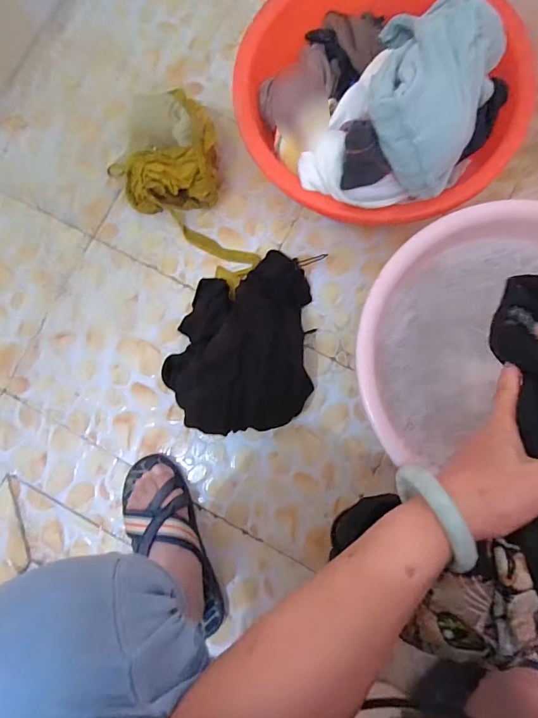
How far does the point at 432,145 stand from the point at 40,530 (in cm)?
76.7

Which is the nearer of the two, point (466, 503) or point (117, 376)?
point (466, 503)

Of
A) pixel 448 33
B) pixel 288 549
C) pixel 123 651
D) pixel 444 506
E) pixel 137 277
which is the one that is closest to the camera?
pixel 123 651

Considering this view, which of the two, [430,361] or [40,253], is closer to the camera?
[430,361]

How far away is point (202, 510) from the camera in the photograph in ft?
2.13

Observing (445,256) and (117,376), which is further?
(117,376)

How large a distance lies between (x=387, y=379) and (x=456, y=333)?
0.11 m

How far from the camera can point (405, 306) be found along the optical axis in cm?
56.3

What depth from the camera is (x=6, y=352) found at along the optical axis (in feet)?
2.34

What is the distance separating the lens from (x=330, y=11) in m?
0.63

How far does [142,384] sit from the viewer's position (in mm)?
682

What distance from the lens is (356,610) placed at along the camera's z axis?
25.1 cm

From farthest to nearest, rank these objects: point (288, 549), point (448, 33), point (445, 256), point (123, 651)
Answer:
point (288, 549) > point (445, 256) > point (448, 33) > point (123, 651)

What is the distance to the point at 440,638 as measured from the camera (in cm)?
30.5

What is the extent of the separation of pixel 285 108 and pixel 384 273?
314 millimetres

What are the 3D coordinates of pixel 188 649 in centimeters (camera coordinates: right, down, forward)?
(-5.0, 18.1, 26.0)

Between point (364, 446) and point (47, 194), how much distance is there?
69.3 centimetres

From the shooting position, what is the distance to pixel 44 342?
0.70 m

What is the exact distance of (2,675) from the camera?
0.637 ft

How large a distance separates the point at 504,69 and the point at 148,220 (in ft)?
1.84

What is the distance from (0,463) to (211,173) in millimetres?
575

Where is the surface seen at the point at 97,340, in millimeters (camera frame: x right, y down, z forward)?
(-285, -30, 692)

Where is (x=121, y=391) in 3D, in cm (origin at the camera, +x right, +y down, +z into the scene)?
(-24.0, 5.3, 67.9)
